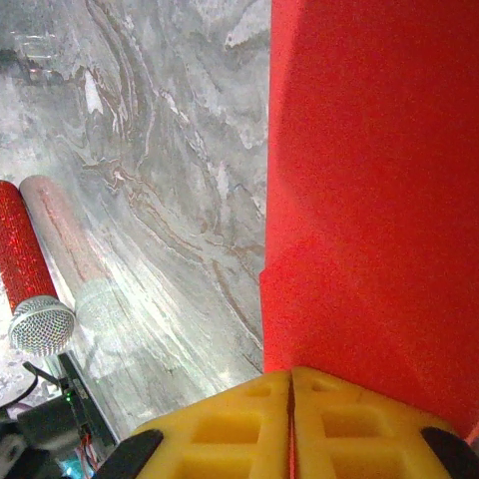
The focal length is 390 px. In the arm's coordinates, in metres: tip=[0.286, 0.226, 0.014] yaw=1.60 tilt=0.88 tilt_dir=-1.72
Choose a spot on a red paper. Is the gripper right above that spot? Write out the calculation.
Red paper: at (418, 200)
Spot straight below the gripper: (300, 383)
Error right in the image ~ 0.029 m
Error up in the image ~ 0.049 m
Image right, in the arm's axes = (cos(yaw), sin(yaw)) = (cos(1.60), sin(1.60)) = (-0.029, 1.000)
Image up, in the arm's axes = (-sin(yaw), cos(yaw)) = (-1.000, -0.029)
Move = error right * image right + error up * image up = 0.029 * (-0.029, 1.000) + 0.049 * (-1.000, -0.029) = (-0.050, 0.028) m
Goal = tip + move = (0.286, 0.226) + (-0.050, 0.028) = (0.236, 0.254) m
Length of the move = sqrt((-0.050)**2 + 0.028**2) = 0.057 m
Lined up (within 0.02 m)? 0.057 >= 0.02, so no
